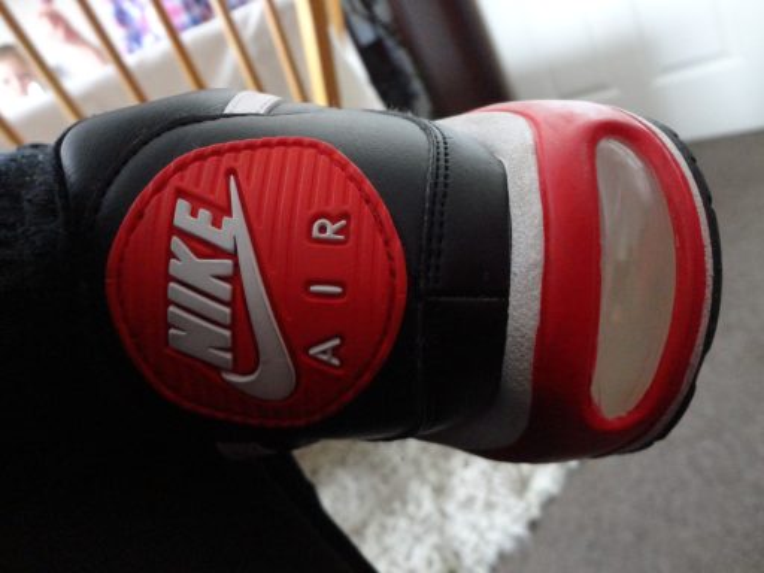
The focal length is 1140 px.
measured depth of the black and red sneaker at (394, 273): 9.3 in
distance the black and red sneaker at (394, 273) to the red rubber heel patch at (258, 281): 1.1 in
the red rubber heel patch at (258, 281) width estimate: 2.4 in
